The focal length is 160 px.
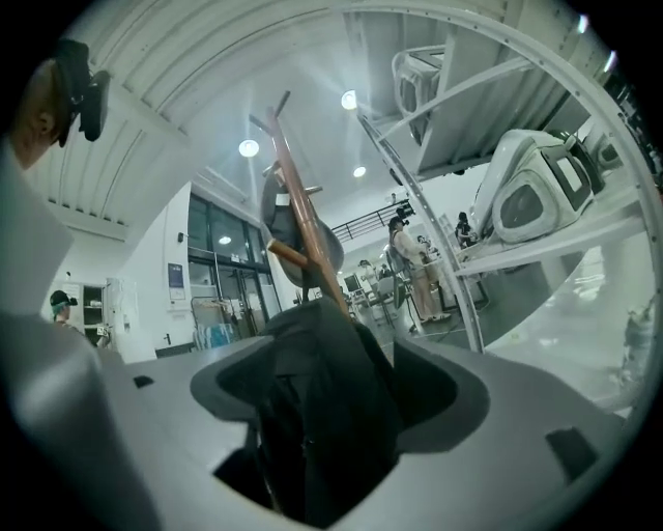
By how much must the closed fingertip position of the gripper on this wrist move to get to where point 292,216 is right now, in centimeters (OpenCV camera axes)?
(-7.3, -15.1, 21.5)

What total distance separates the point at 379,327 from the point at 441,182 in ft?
15.273

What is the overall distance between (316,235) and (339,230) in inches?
240.02

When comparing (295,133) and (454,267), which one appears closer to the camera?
(454,267)

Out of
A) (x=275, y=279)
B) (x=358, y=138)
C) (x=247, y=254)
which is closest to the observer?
(x=358, y=138)

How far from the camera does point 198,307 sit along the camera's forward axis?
2.403 metres

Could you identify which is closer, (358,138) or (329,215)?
(358,138)

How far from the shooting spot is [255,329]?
3.820 meters

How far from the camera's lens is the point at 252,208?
17.074 ft

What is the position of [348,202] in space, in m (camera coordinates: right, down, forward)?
(0.754, -2.444, 6.152)

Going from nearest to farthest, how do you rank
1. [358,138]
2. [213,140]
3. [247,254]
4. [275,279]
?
[213,140]
[358,138]
[247,254]
[275,279]

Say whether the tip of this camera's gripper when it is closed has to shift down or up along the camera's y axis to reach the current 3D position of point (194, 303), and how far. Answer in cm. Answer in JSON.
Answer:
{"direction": "down", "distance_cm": 72.3}

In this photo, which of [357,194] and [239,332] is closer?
[239,332]

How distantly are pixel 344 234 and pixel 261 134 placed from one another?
14.474 ft

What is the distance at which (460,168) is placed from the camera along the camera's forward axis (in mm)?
525

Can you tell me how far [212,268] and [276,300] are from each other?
97.56 inches

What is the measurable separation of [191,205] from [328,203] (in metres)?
4.871

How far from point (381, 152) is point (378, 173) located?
19.277 ft

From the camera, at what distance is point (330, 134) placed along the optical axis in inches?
141.70

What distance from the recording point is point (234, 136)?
2.777 m

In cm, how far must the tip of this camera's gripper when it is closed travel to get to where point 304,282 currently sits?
14.0

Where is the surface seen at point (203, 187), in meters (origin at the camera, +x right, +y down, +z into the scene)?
(-3.414, -2.022, 3.281)

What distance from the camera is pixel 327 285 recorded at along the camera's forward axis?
0.806 feet

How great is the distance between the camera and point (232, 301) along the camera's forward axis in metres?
3.461

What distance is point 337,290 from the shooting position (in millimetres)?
248

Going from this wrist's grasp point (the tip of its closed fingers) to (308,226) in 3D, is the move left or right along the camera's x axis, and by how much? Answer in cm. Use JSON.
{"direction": "left", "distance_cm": 3.2}

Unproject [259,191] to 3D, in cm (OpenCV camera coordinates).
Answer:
(-234.4, -234.9, 465.9)
